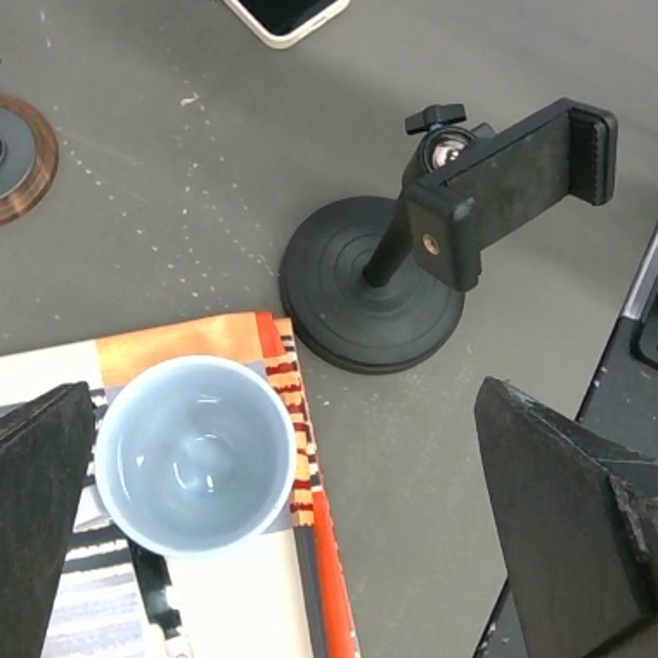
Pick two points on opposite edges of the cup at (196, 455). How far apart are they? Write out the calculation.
Actual span ≈ 8.5 cm
Edge pixels: (170, 557), (221, 359)
Apparent span = sqrt((221 - 170)^2 + (557 - 359)^2) = 204 px
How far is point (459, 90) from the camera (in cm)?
46.5
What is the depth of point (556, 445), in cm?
10.4
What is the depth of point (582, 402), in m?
0.41
